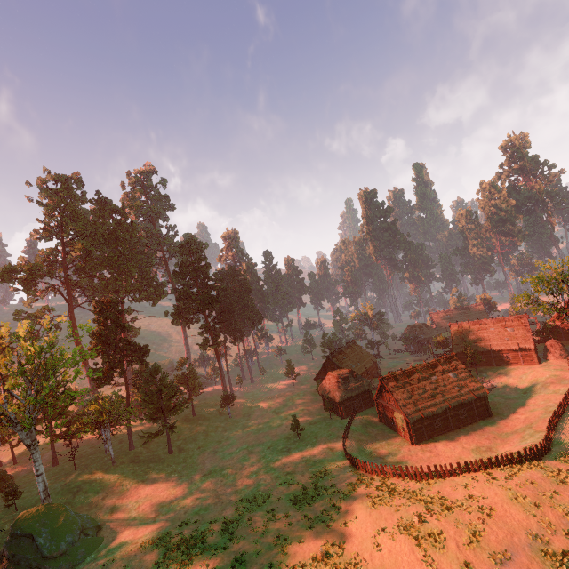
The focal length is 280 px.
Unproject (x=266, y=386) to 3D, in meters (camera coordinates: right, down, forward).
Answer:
(-4.53, 25.29, 70.69)

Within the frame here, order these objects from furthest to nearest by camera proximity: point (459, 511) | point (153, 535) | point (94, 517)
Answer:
point (94, 517)
point (153, 535)
point (459, 511)

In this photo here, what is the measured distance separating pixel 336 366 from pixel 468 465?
3161 cm

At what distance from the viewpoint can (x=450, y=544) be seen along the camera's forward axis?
1922 cm

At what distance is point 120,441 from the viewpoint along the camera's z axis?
1922 inches

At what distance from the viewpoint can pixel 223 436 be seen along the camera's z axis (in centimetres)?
4822

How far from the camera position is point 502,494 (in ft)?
71.3

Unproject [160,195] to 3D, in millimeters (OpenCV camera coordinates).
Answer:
(-33731, -24301, 77375)

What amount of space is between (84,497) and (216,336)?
30156 mm

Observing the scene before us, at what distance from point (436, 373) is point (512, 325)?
77.8ft

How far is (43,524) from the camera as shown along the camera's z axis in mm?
28469

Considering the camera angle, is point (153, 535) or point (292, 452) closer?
point (153, 535)

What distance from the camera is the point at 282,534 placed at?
24969mm

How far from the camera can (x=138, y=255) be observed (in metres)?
63.2

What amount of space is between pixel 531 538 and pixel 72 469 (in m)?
53.4

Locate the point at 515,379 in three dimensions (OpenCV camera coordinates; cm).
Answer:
(3758, 1542, 4634)

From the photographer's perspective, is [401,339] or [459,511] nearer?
[459,511]

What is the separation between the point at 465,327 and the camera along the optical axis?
56781mm

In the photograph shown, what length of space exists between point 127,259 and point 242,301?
28181 mm

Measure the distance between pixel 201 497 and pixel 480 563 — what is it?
28.0 metres

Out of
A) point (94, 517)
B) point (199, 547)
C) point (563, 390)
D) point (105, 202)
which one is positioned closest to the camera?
point (199, 547)

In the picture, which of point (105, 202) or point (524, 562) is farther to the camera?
point (105, 202)

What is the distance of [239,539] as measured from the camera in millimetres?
25594
